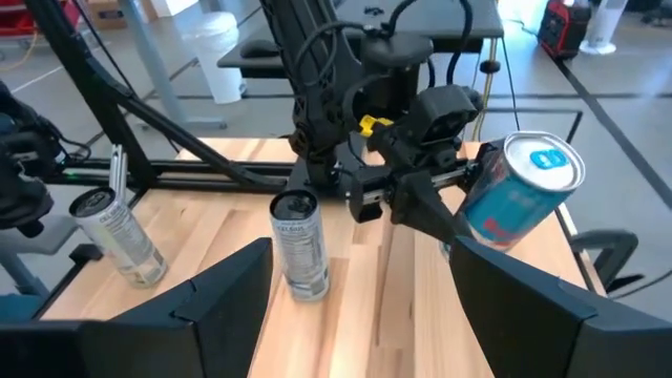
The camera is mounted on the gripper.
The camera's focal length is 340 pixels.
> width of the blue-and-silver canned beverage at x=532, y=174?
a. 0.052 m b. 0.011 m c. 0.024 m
a
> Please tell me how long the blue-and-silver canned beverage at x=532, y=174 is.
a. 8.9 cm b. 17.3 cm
a
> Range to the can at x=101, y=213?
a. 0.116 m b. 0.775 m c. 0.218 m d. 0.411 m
d
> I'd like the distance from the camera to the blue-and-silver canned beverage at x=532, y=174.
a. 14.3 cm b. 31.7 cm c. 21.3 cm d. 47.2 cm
c
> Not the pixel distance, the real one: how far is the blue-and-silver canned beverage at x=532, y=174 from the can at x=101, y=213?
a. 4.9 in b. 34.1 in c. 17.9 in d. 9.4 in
c
